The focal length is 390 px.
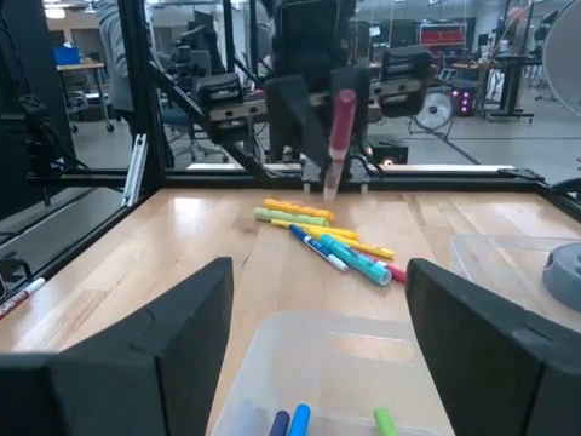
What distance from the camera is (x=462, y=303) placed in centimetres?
7.9

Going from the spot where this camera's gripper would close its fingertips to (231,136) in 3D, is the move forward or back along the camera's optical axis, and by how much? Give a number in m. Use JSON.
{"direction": "forward", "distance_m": 0.226}

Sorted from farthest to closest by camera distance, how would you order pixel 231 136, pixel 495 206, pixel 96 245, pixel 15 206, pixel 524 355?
pixel 15 206
pixel 495 206
pixel 96 245
pixel 231 136
pixel 524 355

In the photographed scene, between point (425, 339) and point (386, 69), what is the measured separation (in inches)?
10.75

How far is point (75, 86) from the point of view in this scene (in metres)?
4.01

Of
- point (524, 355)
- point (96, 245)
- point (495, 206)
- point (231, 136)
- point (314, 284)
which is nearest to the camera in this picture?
point (524, 355)

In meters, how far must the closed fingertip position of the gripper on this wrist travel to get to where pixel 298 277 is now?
0.36

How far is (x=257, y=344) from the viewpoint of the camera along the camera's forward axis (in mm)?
354

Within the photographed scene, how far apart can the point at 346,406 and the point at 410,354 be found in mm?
87

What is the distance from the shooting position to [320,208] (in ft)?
2.25

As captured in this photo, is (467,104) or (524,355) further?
(467,104)

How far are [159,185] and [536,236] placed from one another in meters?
0.67

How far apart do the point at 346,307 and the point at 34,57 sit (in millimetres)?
3371

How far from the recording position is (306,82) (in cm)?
30.8

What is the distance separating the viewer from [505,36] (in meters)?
4.00

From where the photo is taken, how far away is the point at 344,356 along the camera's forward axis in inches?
13.59

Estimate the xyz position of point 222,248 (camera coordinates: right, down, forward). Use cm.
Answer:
(-9.4, 4.2, 53.9)

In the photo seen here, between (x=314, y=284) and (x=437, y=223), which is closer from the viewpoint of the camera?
(x=314, y=284)

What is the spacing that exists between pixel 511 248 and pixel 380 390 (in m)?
0.34

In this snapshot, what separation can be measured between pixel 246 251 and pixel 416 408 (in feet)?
0.99

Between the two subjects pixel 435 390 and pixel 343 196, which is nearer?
pixel 435 390

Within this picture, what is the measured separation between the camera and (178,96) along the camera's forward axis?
0.80m

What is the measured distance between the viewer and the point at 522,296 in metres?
0.43

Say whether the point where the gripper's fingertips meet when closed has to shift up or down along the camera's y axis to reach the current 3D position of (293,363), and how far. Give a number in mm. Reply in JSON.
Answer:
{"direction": "down", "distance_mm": 106}

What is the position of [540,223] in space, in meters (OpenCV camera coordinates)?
(0.393, 0.009, 0.625)

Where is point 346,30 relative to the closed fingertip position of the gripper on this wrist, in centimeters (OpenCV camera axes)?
(3.6, -16.3, 19.4)

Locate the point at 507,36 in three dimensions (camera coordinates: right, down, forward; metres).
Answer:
(2.202, -1.835, 4.013)
